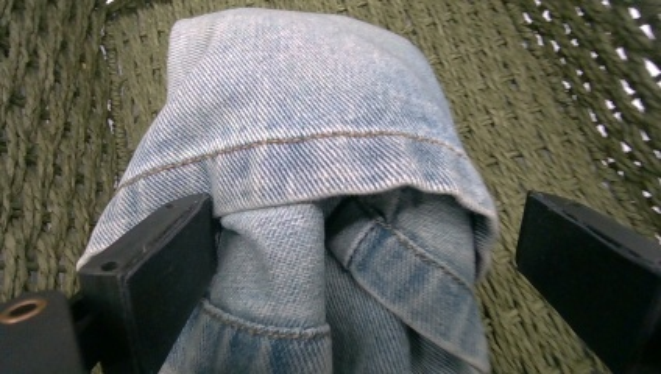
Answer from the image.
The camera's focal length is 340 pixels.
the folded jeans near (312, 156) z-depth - 8.7 centimeters
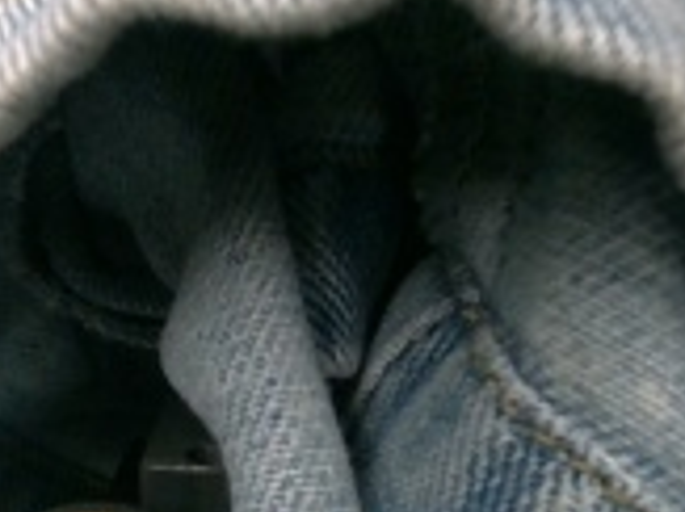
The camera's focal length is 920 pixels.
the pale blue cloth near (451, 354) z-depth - 7.1 centimeters
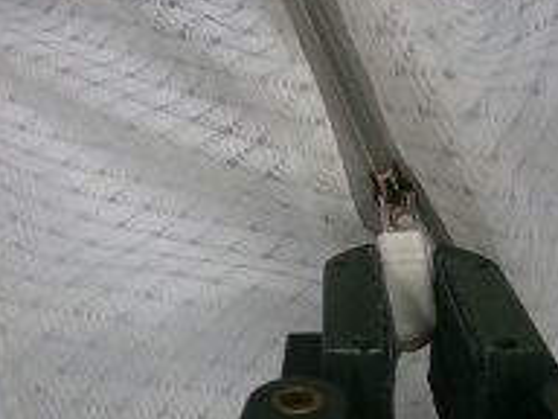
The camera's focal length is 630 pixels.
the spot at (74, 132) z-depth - 15.4 centimeters
